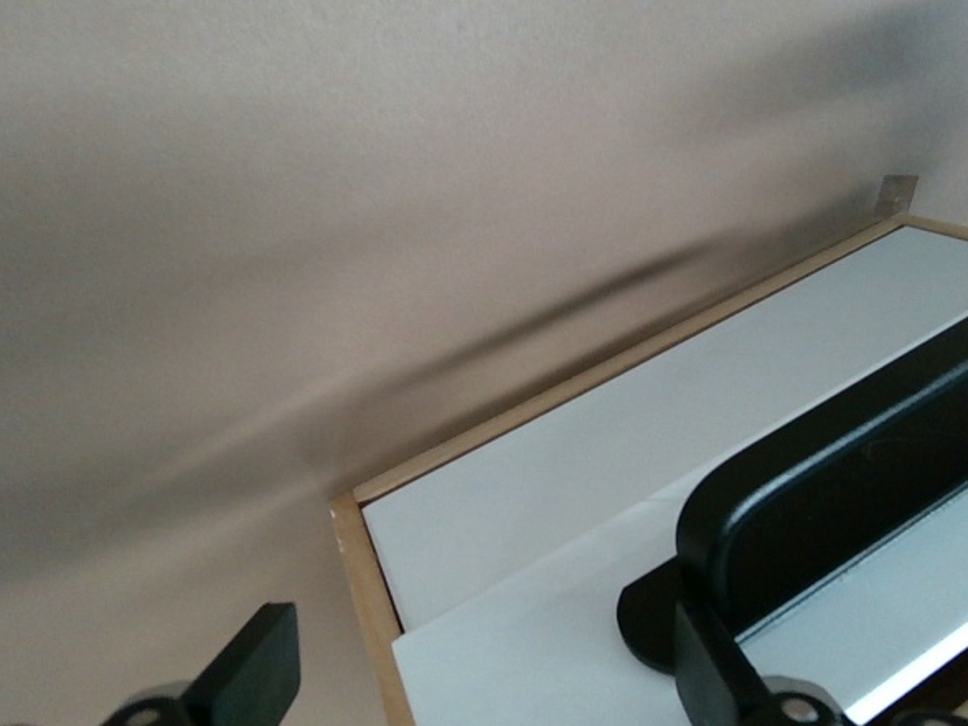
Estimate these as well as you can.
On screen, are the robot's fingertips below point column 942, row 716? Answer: no
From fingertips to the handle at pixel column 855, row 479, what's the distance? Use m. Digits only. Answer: 0.097
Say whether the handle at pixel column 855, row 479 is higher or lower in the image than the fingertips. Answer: higher
